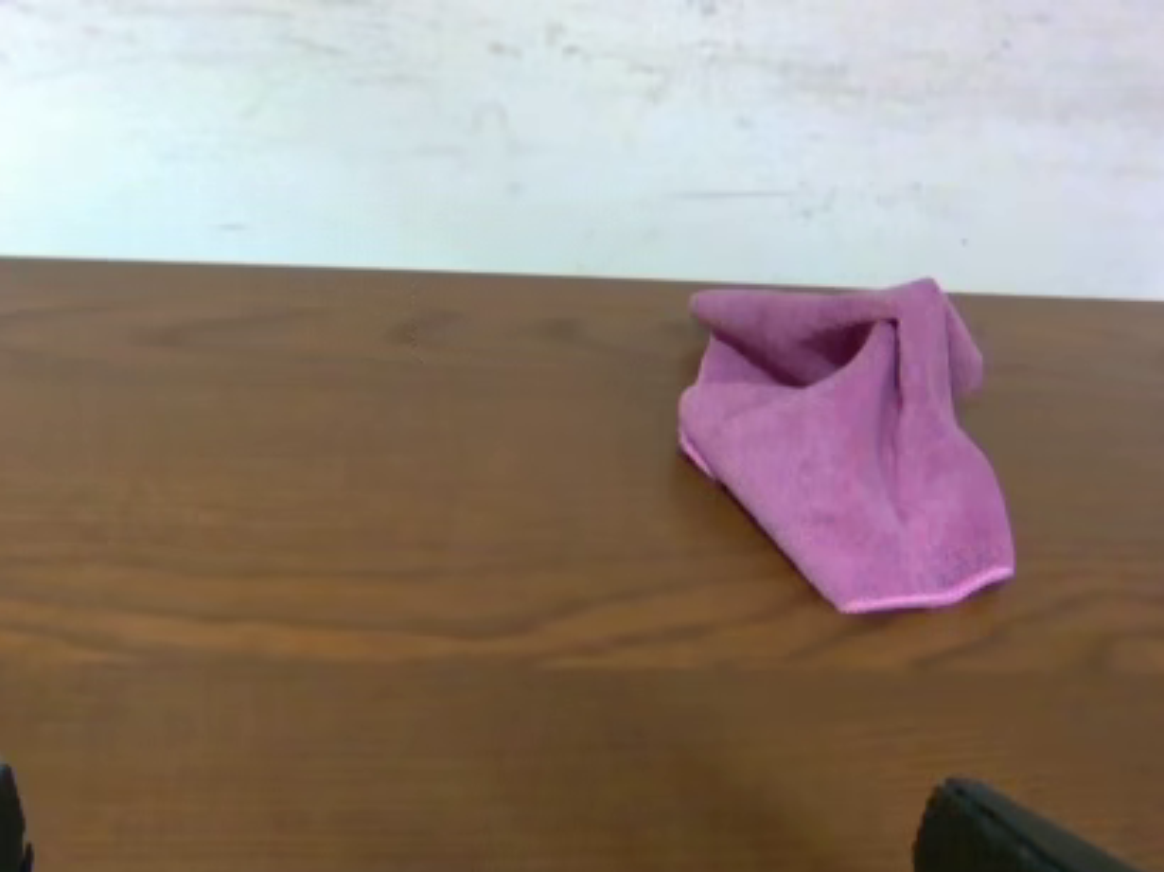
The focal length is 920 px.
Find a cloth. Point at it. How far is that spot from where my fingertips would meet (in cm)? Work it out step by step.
Where the fingertips would meet: at (461, 846), depth: about 9.5 cm
Cloth: at (821, 430), depth: about 39.2 cm
Forward = object depth - fingertip depth = 39.2 - 9.5 = 29.7 cm
Right of the fingertips: about 15.3 cm
Down from the fingertips: about -6.8 cm
Total distance = sqrt(forward^2 + right^2 + down^2) = sqrt(29.7^2 + 15.3^2 + (-6.8)^2) = 34.1 cm
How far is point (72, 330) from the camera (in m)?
0.515
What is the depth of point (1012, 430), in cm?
48.2
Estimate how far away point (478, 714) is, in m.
0.314
